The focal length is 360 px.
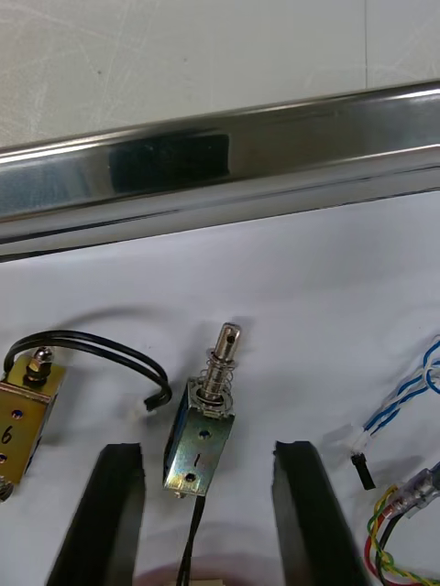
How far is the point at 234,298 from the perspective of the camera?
10.6cm

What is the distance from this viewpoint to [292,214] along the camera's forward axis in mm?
101

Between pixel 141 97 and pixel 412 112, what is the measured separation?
6.1cm

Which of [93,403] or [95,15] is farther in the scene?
[93,403]

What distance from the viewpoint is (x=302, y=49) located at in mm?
90

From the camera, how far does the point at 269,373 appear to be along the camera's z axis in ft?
0.37

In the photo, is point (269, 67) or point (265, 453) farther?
point (265, 453)

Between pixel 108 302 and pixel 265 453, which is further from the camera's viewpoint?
pixel 265 453

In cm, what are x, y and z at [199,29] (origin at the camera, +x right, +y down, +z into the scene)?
(-0.3, -6.2, 8.6)

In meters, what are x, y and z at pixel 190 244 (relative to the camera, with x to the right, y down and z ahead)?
(-0.006, -0.011, 0.100)

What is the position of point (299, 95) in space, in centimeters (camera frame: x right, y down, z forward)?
(2.3, -4.9, 9.3)

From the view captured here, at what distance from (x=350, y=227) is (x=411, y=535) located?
13.0 cm

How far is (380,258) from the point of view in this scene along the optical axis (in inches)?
4.23

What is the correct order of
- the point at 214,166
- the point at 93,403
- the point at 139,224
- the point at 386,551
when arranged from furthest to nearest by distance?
1. the point at 386,551
2. the point at 93,403
3. the point at 139,224
4. the point at 214,166

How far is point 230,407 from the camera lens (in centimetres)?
10.4

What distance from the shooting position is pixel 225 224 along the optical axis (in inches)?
3.92

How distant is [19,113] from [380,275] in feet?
0.35

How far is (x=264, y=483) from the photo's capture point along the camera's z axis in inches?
4.98

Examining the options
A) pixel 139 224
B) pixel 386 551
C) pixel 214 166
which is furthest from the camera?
pixel 386 551

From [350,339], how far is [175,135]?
0.08m

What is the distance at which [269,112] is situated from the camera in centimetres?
6.7

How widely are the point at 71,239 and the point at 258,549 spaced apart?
133mm

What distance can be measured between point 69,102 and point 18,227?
37mm
